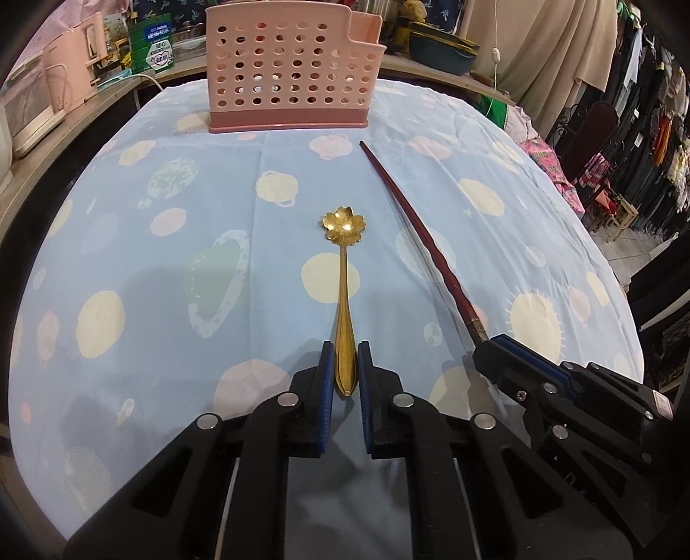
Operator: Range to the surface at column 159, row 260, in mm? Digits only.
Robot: 141
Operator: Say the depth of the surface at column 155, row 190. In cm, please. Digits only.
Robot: 17.2
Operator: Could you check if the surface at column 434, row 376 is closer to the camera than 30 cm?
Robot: yes
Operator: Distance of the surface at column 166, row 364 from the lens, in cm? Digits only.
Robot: 11.0
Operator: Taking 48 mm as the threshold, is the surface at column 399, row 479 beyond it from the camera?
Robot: yes
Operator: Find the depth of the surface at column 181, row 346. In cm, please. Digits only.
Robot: 11.7
